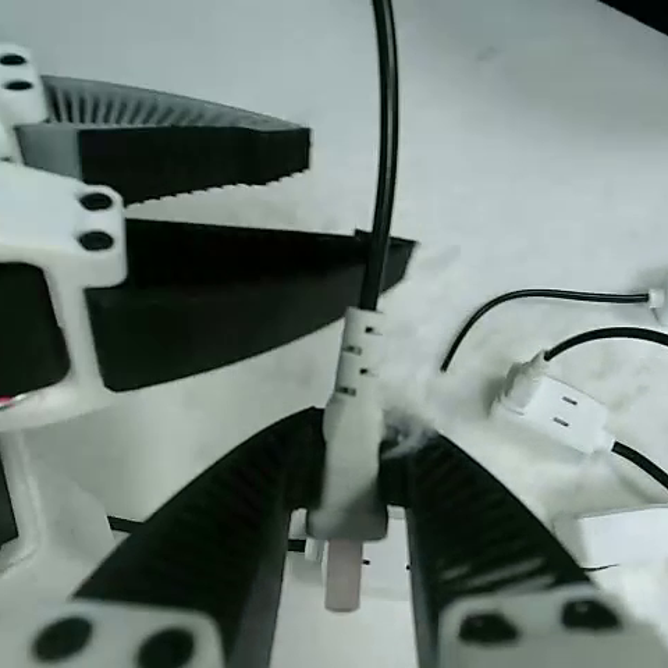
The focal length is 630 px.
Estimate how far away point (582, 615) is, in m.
0.077
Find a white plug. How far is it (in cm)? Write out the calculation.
Position in the image: (654, 532)
Edges: (626, 510), (631, 563)
Size in pixels = sqrt((631 - 626)^2 + (563 - 510)^2) = 53 px
Physical size: about 2.0 cm
Depth = focal length * physical size / size in pixels = 630 * 2.0 / 53 = 23.8 cm
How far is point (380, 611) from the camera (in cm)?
25.7
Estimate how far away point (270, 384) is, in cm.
30.7
